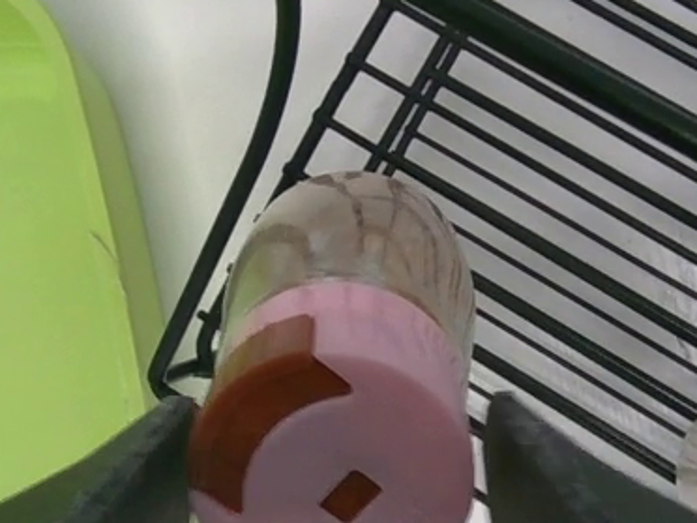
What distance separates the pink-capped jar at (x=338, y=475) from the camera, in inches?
Approximately 4.8 in.
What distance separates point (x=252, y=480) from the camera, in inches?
Approximately 4.8 in.
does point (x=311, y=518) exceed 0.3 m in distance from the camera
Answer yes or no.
No.
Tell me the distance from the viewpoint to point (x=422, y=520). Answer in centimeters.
Approximately 12.4 cm.
